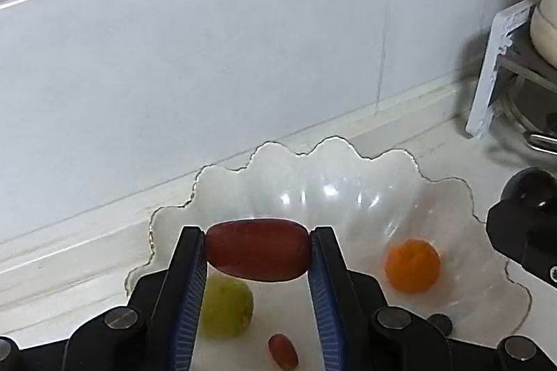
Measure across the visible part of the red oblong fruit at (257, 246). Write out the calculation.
True size ≈ 1.8 cm
Opposite edges: (257, 219), (257, 280)
Size in the image = 280 - 219 = 61 px
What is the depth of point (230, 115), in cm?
36.2
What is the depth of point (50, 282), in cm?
33.2
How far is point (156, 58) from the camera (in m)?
0.300
